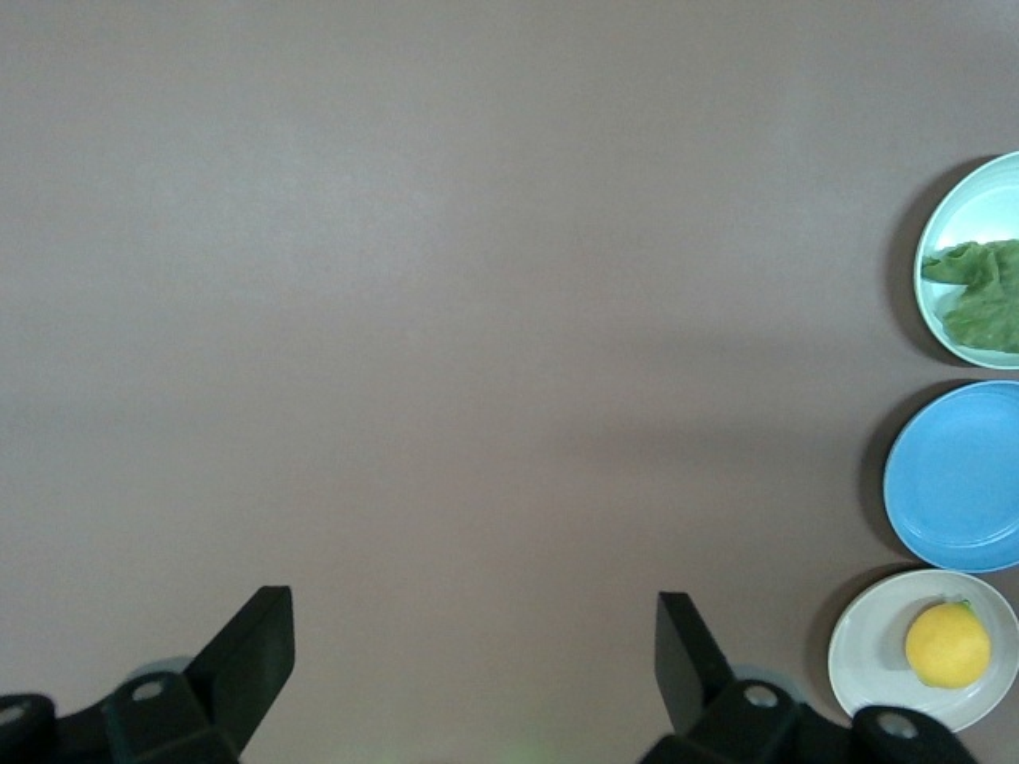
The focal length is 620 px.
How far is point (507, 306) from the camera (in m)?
0.594
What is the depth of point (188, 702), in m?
0.105
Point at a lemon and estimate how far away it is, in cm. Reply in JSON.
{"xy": [948, 645], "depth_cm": 60.0}
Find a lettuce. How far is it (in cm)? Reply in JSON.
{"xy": [986, 293], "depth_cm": 56.6}
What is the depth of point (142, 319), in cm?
59.9
